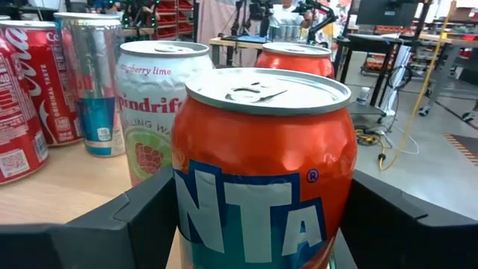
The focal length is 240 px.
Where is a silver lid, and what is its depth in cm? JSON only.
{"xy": [263, 84], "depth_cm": 8.0}
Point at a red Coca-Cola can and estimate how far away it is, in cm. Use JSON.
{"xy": [22, 97], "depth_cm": 19.6}
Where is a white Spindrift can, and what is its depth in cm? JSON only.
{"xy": [155, 104], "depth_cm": 13.8}
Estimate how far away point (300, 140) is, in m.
0.060
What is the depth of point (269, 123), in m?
0.060
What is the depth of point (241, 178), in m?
0.061
